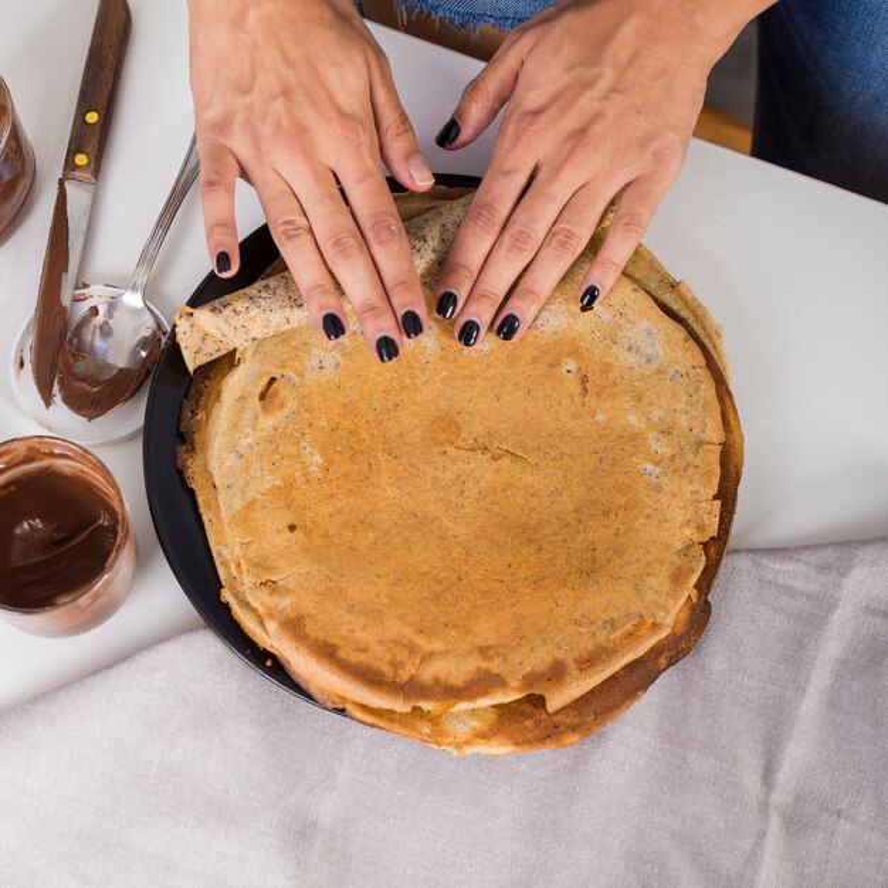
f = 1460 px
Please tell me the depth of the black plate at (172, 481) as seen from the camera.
I'd say 69.4 cm.
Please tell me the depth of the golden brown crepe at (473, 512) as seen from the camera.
I'd say 69.7 cm.
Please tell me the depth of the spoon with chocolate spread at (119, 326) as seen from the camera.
I'd say 73.1 cm.
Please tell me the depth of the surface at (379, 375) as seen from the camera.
I'd say 71.0 cm.
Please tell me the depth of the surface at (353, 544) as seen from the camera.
I'd say 68.7 cm.
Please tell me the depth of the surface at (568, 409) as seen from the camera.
I'd say 71.3 cm.
